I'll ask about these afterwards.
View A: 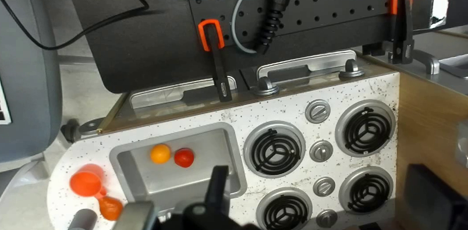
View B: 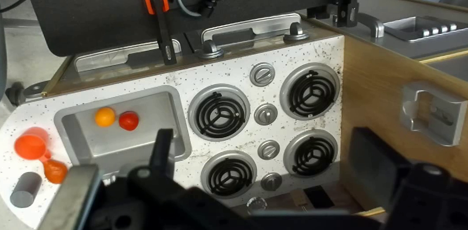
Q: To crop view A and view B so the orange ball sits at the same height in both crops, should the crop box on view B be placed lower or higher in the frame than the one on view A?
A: higher
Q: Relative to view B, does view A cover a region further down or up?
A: up
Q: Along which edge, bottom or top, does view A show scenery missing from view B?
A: top
